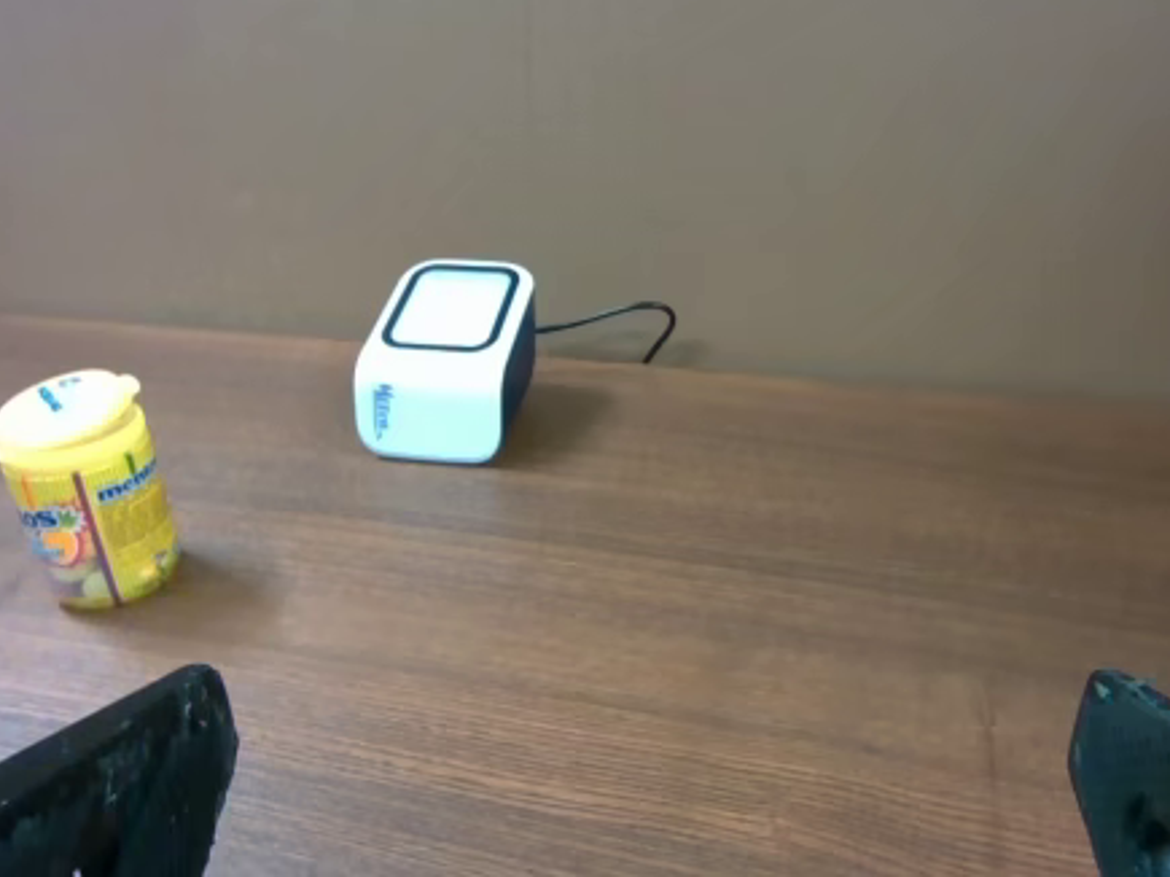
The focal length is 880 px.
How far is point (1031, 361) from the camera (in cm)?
61.4
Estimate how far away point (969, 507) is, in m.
0.48
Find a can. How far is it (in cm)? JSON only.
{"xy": [73, 442], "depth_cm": 36.2}
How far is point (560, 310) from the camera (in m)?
0.67
